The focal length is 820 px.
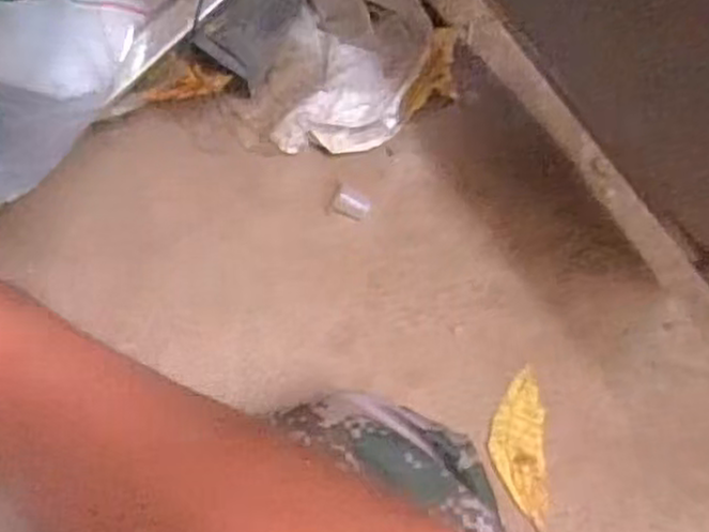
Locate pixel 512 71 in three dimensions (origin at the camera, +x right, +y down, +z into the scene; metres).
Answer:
(0.120, -0.148, 0.625)

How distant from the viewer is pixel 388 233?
24.86 inches

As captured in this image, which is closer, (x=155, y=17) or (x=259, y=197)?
(x=155, y=17)

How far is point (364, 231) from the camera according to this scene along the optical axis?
2.068 ft

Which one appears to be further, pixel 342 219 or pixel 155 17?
pixel 342 219

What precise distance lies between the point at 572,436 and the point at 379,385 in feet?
0.482

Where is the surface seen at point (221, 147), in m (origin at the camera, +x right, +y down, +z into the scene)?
(-0.104, -0.093, 0.634)

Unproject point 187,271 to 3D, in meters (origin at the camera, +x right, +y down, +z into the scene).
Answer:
(-0.131, 0.004, 0.637)

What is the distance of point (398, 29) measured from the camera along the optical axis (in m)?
0.622

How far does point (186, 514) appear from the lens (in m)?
0.228

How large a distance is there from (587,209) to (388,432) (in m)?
0.236

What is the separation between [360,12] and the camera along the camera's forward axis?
2.043 ft

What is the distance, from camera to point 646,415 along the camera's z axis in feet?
2.049

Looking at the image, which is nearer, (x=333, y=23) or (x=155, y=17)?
(x=155, y=17)

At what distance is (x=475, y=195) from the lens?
63.1 cm

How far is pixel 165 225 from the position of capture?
2.094ft

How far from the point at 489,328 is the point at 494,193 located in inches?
4.03

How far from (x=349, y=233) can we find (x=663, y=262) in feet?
0.770

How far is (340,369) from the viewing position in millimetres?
632

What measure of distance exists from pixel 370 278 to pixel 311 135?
0.118 meters

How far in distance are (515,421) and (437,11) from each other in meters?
0.321
